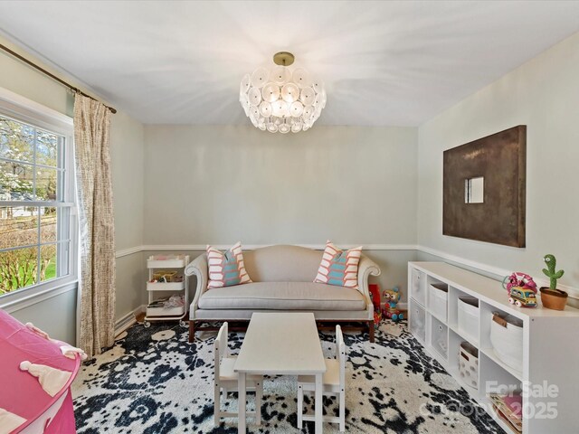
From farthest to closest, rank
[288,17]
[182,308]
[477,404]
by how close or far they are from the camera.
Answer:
[182,308] → [477,404] → [288,17]

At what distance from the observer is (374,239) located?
132 inches

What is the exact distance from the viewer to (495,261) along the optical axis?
214cm

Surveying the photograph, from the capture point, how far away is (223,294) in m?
2.54

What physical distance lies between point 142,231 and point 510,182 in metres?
3.96

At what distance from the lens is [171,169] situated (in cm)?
329

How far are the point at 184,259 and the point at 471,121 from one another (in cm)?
344

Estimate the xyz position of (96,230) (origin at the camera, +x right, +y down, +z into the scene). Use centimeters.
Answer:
(-180, 12, 230)

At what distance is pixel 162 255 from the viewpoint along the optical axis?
314 cm

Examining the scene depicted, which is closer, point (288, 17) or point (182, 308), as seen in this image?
point (288, 17)

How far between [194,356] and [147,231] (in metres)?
1.82

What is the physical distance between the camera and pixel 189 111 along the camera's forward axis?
9.34ft

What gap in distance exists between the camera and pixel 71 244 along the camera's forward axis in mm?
2270

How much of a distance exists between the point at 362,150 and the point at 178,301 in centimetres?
302

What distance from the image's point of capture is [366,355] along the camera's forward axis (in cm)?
227

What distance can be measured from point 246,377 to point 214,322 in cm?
147

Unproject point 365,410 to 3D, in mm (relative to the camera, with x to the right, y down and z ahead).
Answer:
(506, 1299, 1658)

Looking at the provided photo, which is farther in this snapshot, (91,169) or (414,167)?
(414,167)

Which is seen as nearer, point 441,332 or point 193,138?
point 441,332

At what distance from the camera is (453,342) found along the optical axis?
6.84ft

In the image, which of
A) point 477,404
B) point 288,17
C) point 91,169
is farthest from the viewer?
point 91,169

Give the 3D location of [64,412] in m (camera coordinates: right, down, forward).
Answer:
(-0.81, 0.71, 0.89)

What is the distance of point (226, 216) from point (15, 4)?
237cm
